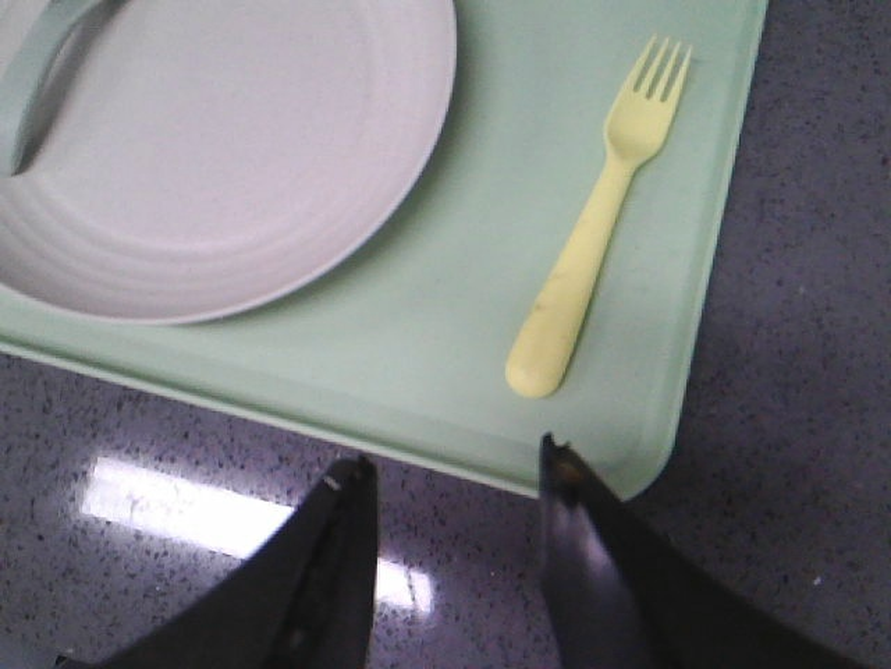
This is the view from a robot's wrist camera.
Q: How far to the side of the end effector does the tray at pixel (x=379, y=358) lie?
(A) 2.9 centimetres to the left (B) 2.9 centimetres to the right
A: (A) 2.9 centimetres to the left
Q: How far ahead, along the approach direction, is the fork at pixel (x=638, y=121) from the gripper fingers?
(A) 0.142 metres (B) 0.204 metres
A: (B) 0.204 metres
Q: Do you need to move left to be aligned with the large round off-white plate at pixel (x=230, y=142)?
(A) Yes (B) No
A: (A) Yes
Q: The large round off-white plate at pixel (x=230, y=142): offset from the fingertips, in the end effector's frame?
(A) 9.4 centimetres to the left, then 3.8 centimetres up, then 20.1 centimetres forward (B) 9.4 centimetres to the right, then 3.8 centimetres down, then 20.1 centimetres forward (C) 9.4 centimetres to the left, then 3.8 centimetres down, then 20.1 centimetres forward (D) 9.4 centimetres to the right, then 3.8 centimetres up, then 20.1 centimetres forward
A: (A) 9.4 centimetres to the left, then 3.8 centimetres up, then 20.1 centimetres forward
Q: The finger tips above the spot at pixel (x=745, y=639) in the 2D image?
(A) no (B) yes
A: (B) yes
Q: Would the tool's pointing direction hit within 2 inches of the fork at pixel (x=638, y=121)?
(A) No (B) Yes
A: (A) No
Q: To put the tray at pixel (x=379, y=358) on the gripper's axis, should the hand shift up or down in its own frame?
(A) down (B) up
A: (A) down
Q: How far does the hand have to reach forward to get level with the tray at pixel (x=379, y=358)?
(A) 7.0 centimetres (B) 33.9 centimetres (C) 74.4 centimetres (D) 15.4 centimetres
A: (D) 15.4 centimetres
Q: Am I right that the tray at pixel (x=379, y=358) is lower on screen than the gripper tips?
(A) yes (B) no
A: (B) no
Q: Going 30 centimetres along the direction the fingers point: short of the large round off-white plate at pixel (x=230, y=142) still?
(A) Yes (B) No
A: (B) No
